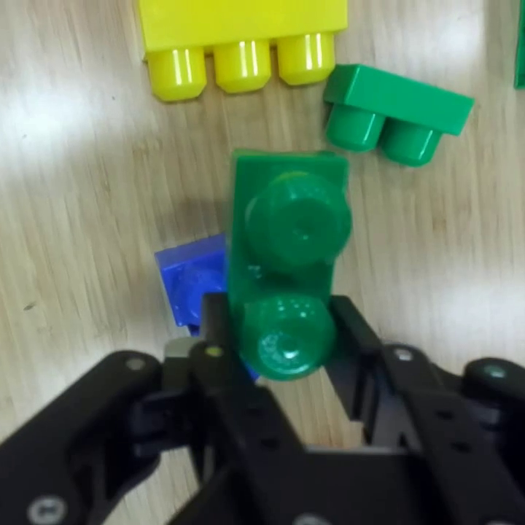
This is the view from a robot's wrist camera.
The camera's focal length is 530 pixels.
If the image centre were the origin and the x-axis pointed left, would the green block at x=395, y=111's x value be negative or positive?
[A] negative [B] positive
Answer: [A]
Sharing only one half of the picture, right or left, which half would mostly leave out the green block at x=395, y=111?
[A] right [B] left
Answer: [B]
